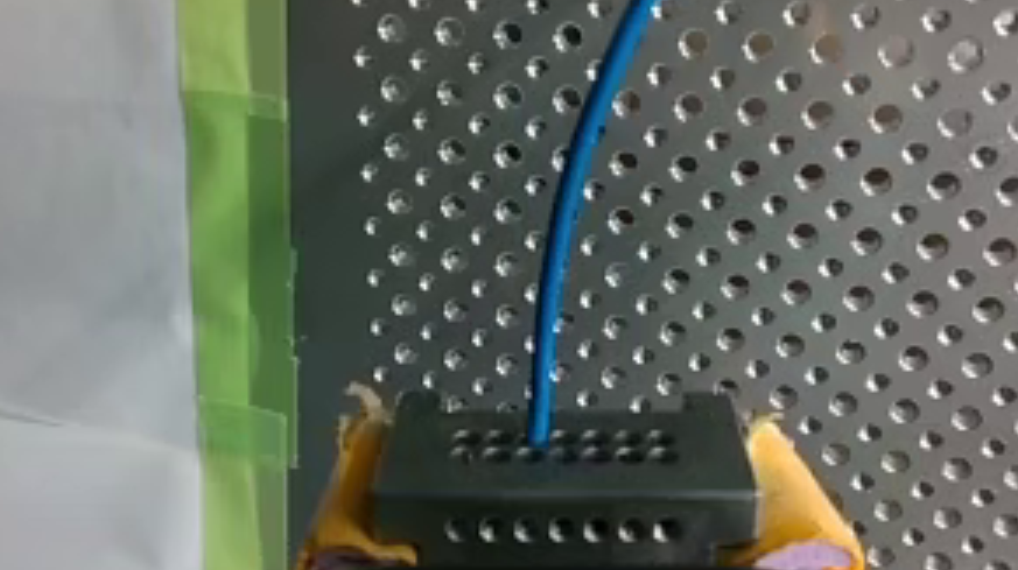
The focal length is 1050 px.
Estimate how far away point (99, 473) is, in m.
0.458
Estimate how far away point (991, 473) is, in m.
0.363
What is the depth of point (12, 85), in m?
0.394
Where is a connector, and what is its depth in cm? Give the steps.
Position in the image: (564, 501)
Opposite edges: (379, 479), (750, 479)
Apparent size = 750 - 379 = 371 px
Real size ≈ 4.3 cm
Depth = focal length * real size / apparent size = 1050 * 4.3 / 371 = 12.2 cm
